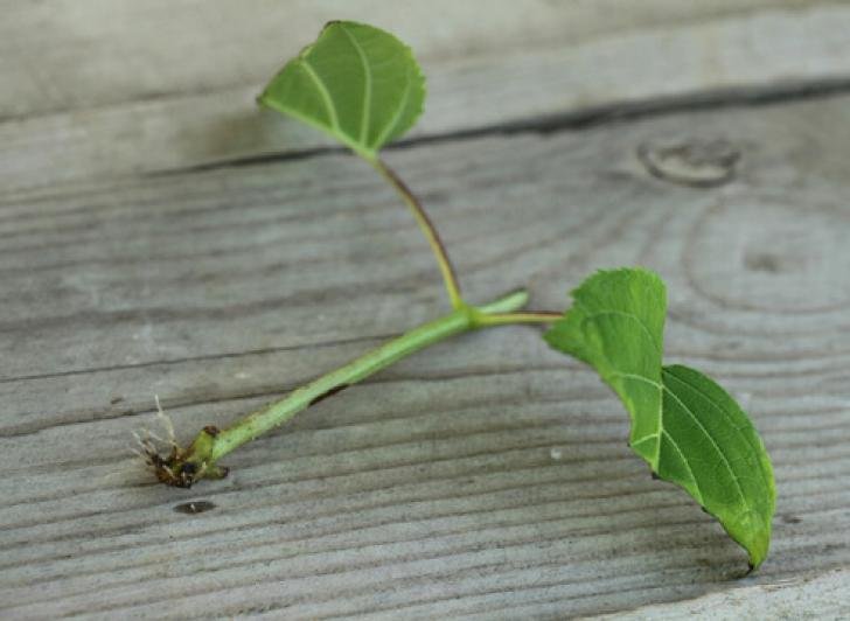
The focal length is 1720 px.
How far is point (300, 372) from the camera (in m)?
0.339
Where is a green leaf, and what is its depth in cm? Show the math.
Position in the image: (671, 404)
Edge pixels: (585, 280), (770, 539)
Span in pixels = √((770 − 585)² + (539 − 280)²) = 318 px
Physical span ≈ 5.7 cm
Distance = focal length × physical span / span in pixels = 1720 × 5.7 / 318 = 30.8 cm
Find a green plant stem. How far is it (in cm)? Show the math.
Position in the image: (331, 385)
Edge pixels: (159, 473), (527, 294)
Span in pixels = √((527 − 159)² + (473 − 294)²) = 409 px
Physical span ≈ 7.6 cm
Distance = focal length × physical span / span in pixels = 1720 × 7.6 / 409 = 32.0 cm
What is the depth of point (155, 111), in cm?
39.6
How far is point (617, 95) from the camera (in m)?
0.421
